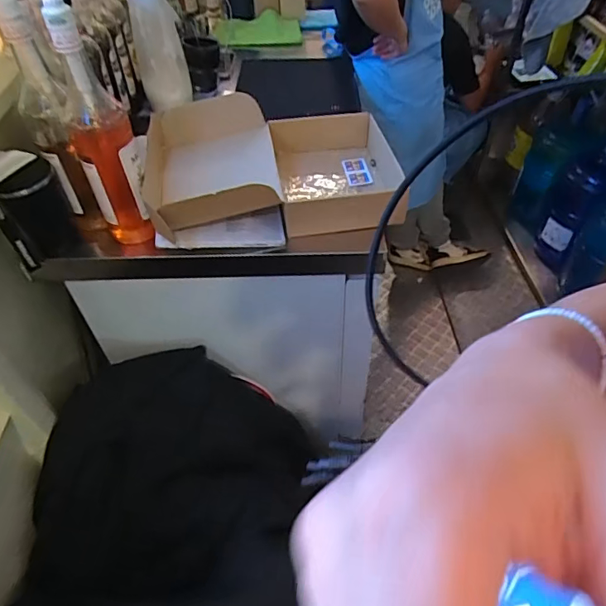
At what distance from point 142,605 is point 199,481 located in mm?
252

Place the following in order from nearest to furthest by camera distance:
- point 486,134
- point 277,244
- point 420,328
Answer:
point 277,244 → point 420,328 → point 486,134

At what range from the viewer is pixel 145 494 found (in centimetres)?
81.4

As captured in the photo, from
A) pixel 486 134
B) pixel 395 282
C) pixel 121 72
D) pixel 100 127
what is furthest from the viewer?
pixel 486 134

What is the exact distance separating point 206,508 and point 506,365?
2.624ft

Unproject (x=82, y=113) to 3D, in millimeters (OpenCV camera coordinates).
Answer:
(-292, -251, 647)

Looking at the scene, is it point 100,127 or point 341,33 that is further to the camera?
point 341,33

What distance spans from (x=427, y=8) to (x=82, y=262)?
3.283 ft

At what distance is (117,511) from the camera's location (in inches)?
31.21

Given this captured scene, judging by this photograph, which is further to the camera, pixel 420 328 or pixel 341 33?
pixel 420 328

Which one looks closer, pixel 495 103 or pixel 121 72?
pixel 121 72

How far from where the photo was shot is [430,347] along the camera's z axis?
163.8 cm

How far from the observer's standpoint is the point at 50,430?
0.79 metres

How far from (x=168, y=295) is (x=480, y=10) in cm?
208.8

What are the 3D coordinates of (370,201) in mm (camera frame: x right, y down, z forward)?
(110, -165, 776)

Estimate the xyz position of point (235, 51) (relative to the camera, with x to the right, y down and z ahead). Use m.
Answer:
(-0.187, -0.700, 1.347)

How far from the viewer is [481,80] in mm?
1984

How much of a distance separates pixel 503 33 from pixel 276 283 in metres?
2.05

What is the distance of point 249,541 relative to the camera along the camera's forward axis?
2.228ft

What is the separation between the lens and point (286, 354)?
99.8 cm

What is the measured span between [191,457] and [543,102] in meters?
2.08

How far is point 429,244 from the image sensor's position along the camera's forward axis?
1.82 meters

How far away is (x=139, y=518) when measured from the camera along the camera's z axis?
79.3cm
